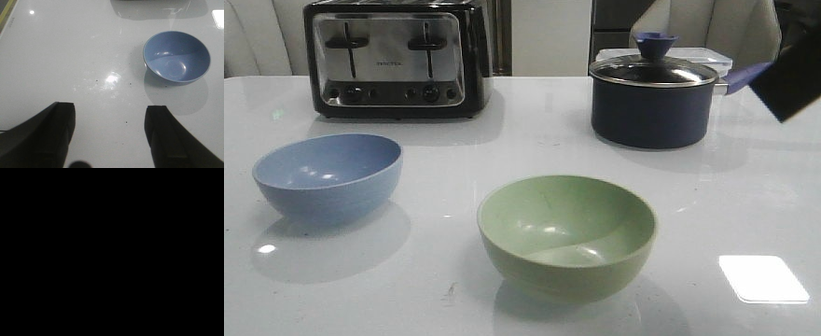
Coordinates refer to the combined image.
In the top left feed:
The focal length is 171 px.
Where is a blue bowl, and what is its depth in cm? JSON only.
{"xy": [176, 57], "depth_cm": 40.9}
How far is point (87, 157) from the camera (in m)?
0.31
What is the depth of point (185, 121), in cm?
33.6
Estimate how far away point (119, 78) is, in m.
0.39
